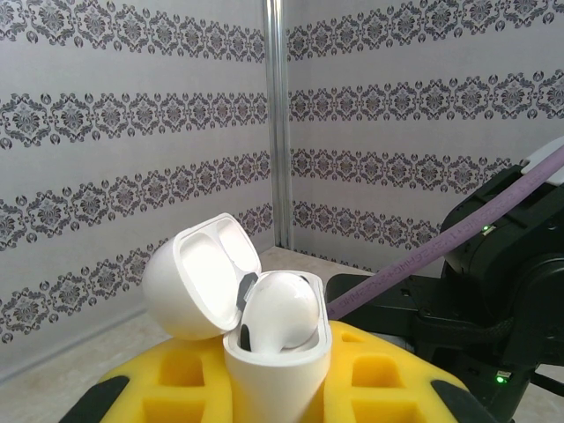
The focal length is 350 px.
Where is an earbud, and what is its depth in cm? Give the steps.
Location: (280, 313)
Opposite edges: (244, 309), (318, 317)
Size in pixels = √((318 - 244)² + (317 - 309)²) = 74 px
True size ≈ 1.5 cm
Distance = focal length · true size / size in pixels = 350 · 1.5 / 74 = 7.1 cm
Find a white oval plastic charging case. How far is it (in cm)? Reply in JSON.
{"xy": [204, 268], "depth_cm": 7.4}
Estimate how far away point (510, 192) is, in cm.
17.0
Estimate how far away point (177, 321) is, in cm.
6.3
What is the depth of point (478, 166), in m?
0.60
